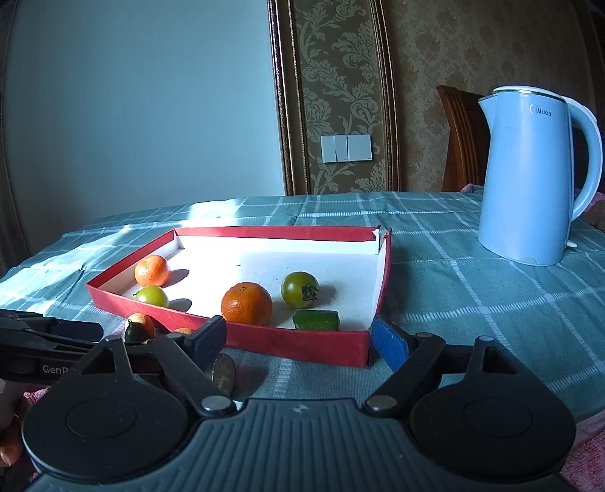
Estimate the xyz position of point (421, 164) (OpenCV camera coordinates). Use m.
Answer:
(0.481, -0.341, 1.002)

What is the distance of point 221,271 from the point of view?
1.122 feet

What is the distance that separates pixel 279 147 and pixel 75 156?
809mm

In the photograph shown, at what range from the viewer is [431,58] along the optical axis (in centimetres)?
85.0

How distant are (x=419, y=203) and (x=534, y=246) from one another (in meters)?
0.304

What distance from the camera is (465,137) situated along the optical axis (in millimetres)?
866

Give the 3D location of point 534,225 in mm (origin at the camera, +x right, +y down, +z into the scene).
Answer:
(299, -33, 267)

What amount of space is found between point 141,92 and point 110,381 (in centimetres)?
105.4

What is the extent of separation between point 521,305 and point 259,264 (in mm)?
304

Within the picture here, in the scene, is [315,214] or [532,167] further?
[315,214]

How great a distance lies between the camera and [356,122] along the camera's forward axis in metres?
0.862

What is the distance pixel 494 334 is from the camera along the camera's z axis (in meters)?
0.190

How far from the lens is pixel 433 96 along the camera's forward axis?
911 mm

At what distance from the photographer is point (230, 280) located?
0.319 m

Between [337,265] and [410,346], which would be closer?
[410,346]

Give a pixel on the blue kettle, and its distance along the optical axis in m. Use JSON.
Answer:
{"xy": [529, 178], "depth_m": 0.259}

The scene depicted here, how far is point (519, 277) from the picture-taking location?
0.835 feet

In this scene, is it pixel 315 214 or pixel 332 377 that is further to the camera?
pixel 315 214
